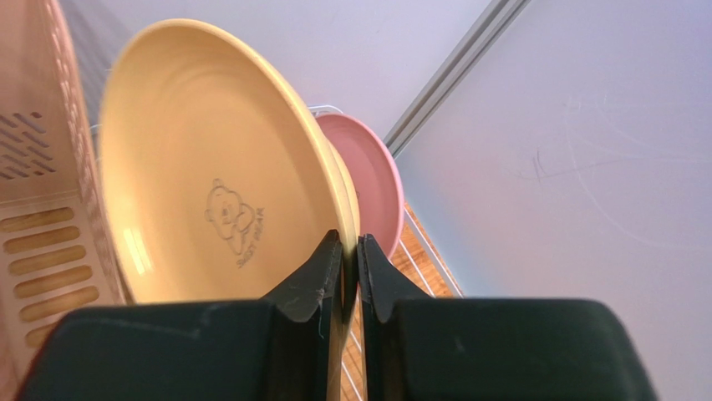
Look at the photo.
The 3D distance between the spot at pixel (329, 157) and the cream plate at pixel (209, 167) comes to 0.096 m.
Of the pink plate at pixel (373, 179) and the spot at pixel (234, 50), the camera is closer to the spot at pixel (234, 50).
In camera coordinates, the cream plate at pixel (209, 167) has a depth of 0.193 m.
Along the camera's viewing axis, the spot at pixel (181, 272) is 0.222 m out.
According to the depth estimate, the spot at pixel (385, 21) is 0.446 m from the camera.
